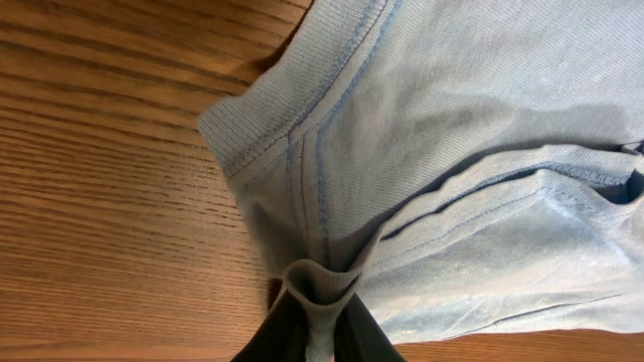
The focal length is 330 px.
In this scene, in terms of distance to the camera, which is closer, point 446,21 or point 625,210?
point 446,21

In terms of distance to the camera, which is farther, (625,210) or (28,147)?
(625,210)

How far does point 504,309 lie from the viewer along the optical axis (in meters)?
0.19

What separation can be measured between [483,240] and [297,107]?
0.11 metres

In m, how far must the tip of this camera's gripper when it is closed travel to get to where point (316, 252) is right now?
0.05

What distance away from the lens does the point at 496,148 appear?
0.444 feet

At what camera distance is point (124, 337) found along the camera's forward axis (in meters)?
0.17

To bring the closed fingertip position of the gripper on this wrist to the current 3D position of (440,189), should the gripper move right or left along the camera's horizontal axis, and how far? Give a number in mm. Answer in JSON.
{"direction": "right", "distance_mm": 51}

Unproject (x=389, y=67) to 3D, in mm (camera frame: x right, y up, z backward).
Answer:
(23, 39, -112)

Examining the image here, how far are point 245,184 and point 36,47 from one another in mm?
75

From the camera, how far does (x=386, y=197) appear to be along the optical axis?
0.14 meters

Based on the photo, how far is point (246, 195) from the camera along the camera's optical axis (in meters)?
0.13

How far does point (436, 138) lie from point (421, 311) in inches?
4.13

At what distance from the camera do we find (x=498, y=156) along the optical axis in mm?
136

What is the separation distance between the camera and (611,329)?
0.22m

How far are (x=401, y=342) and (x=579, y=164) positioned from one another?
0.14 metres

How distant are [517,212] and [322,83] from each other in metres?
0.11

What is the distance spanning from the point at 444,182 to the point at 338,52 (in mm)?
71

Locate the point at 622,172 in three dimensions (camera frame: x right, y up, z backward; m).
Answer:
(0.137, 0.004, -0.148)

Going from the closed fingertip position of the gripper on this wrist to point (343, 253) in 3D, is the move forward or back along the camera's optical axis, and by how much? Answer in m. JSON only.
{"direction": "forward", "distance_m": 0.052}

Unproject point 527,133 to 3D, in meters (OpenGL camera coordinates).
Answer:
(0.084, 0.020, -0.134)

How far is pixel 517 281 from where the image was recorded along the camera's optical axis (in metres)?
0.18

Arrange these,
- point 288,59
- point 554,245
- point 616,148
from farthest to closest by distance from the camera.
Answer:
1. point 554,245
2. point 616,148
3. point 288,59

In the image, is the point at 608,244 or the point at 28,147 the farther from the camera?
the point at 608,244

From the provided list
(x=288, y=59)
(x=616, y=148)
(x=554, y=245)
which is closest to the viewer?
(x=288, y=59)

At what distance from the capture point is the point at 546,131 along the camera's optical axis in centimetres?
13.5

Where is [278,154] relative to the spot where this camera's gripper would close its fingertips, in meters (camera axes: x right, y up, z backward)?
(-0.016, 0.044, -0.027)
